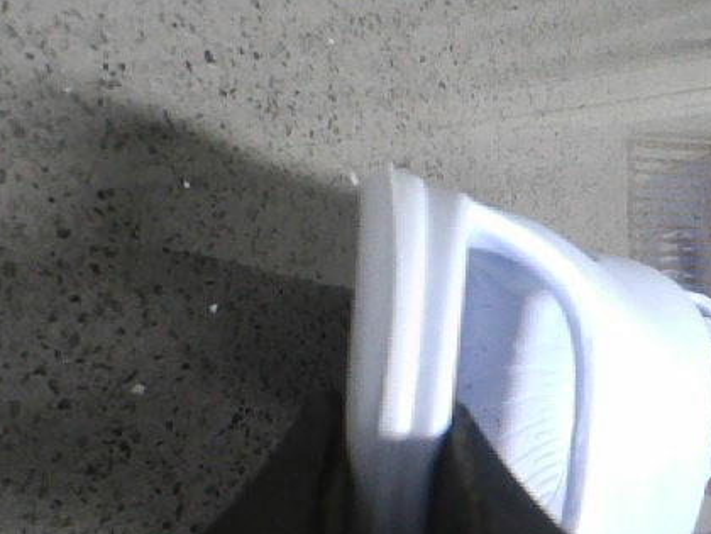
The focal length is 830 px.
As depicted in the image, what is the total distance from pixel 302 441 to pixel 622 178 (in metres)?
0.419

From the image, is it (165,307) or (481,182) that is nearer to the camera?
(165,307)

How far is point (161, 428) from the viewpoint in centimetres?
18.7

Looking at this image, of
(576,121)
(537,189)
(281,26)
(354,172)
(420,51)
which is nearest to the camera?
(281,26)

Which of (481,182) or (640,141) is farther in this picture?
(640,141)

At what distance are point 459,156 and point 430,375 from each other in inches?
8.36

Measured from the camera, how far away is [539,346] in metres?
0.178

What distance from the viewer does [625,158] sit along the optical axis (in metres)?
0.492

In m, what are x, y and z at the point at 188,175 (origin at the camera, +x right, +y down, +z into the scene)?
(-0.039, -0.021, 0.197)

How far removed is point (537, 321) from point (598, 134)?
0.990 feet

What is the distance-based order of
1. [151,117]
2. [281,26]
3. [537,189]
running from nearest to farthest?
[151,117], [281,26], [537,189]

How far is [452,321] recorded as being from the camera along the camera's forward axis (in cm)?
11.3

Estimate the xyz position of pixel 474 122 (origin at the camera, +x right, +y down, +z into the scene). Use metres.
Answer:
(0.047, -0.056, 0.323)

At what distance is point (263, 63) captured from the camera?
220mm

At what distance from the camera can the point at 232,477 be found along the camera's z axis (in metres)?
0.204

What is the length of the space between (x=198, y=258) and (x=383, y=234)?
0.294 feet

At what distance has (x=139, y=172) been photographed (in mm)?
184

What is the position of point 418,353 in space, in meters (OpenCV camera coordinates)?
(0.008, 0.011, 0.110)

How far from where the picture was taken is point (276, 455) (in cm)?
10.1

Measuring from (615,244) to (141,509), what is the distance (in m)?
0.351

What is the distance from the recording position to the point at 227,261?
206 mm

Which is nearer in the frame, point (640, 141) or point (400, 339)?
point (400, 339)

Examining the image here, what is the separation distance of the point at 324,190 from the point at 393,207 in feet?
0.397
